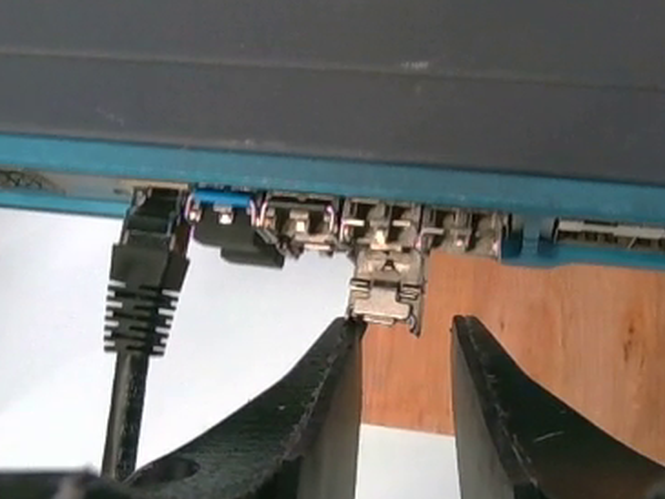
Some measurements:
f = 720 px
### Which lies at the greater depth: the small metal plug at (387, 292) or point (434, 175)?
Seen from the camera, of the small metal plug at (387, 292) and point (434, 175) the further one is the small metal plug at (387, 292).

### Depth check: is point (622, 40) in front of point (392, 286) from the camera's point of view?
yes

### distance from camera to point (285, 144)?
The distance between the camera and point (285, 144) comes out to 12 cm.

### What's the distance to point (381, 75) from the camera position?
The range from the camera to point (381, 75) is 12 cm.

